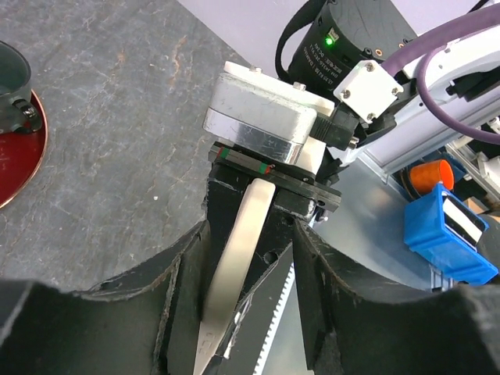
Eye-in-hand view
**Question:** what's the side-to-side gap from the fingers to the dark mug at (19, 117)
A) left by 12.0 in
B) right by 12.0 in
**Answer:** A)

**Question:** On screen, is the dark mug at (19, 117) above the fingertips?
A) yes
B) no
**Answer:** A)

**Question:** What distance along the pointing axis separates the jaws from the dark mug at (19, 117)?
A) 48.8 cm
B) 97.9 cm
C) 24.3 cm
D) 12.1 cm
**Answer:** C)

